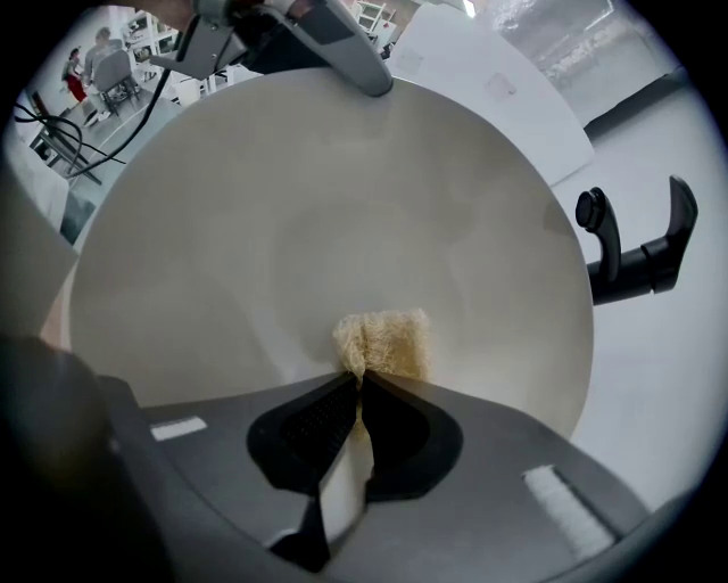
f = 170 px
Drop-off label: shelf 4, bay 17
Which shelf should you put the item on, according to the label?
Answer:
Shelf 4
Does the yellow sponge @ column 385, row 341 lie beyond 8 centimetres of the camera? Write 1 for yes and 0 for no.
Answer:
1
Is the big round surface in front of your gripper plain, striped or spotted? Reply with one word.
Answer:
Plain
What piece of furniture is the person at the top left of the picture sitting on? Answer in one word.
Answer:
Chair
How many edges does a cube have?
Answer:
12 edges
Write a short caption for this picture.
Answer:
A robot gripper holds a scruffy tan pad above a round, pale surface.
